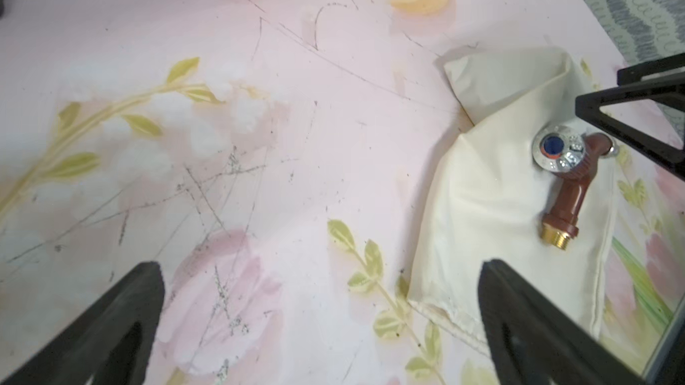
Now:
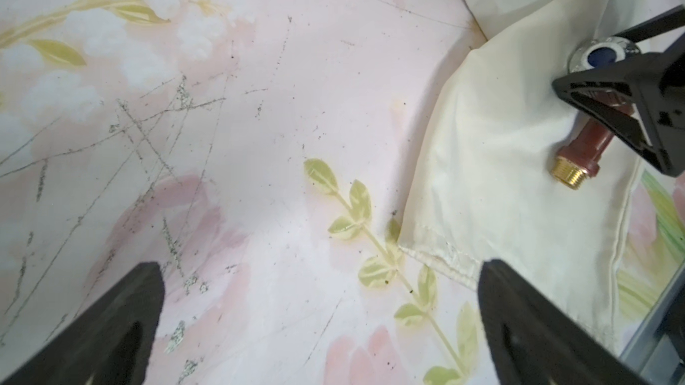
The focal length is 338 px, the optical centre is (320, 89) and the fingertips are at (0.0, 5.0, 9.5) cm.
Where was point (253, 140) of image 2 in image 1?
[287, 201]
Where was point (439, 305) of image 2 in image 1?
[444, 360]
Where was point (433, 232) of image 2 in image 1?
[438, 287]
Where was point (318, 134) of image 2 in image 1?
[339, 198]
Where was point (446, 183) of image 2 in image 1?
[445, 245]
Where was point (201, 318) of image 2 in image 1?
[242, 357]
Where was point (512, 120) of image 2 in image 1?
[497, 194]
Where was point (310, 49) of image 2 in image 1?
[332, 127]
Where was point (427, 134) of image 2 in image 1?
[428, 201]
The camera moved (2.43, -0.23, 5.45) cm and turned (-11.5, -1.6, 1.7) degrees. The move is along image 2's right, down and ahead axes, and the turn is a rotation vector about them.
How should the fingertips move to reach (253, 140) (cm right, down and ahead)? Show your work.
Match in image 1: (287, 201)
Lens distortion: small
Without the rotation = (287, 201) rotated by (11.5, 1.6, -1.7) degrees = (300, 130)
Parallax in x = 300 - 253 = 47 px
Pixels from centre = 300 - 320 = -20 px
Depth = (focal length × move right - pixels from centre × move ahead) / parallax = (338 × 2.43 - (-20) × 5.45) / 47 = (821.34 - (-109)) / 47 = 930.34 / 47 = 19.8 cm
Right of the camera ≈ -3.9 cm
Down from the camera ≈ 2.8 cm
From the fingertips = (right, down, depth) - fingertips = (-3.9, 2.8, 19.8) - (0.0, 5.0, 9.5) = (-3.9, -2.2, 10.3) cm
Is that point where the fingertips would close? no
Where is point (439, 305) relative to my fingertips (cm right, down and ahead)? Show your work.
Match in image 1: (444, 360)
Lens distortion: small, but non-square pixels can throw off triangulation
Depth ≈ 21.7 cm
Right of the camera ≈ 7.7 cm
Down from the camera ≈ 13.0 cm
From the fingertips = (right, down, depth) - fingertips = (7.7, 13.0, 21.7) - (0.0, 5.0, 9.5) = (7.7, 8.0, 12.2) cm
Is that point where the fingertips would close? no
